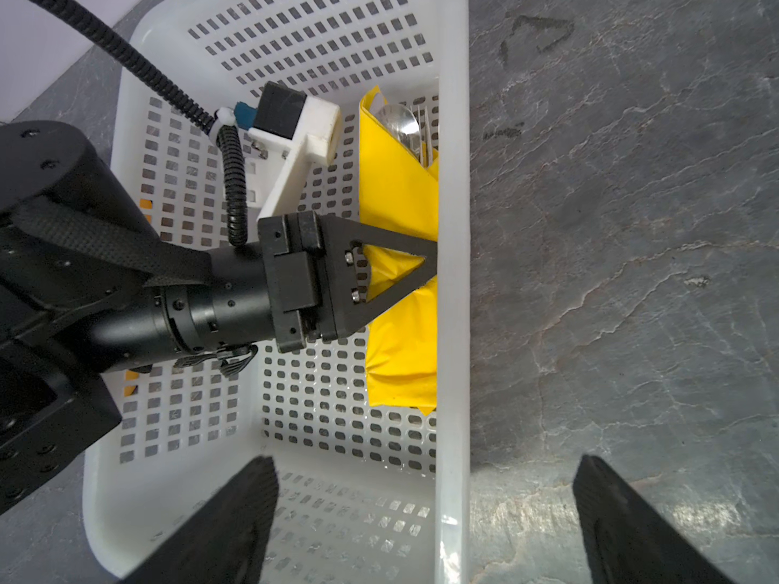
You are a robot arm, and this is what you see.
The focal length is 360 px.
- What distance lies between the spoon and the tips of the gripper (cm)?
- 24.4 cm
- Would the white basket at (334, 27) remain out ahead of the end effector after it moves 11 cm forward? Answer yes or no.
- yes
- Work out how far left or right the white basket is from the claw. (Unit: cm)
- 5.7 cm to the left
